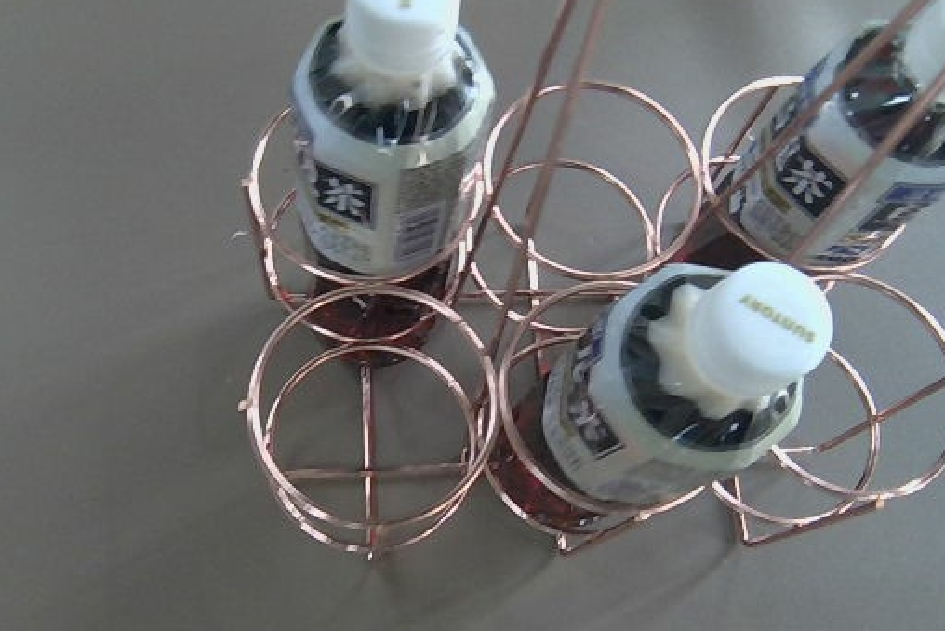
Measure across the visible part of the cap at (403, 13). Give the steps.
True size ≈ 3.1 cm
Opposite edges: (345, 13), (458, 13)
Size in the image = 458 - 345 = 113 px
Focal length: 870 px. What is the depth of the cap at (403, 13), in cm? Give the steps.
Distance = focal length × true size / size in the image = 870 × 3.1 / 113 = 23.9 cm
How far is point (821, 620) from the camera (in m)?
0.41
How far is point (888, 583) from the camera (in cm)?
41.4
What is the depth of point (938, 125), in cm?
26.8
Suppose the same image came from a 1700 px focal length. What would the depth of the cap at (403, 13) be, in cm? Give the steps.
Distance = focal length × true size / size in the image = 1700 × 3.1 / 113 = 46.6 cm
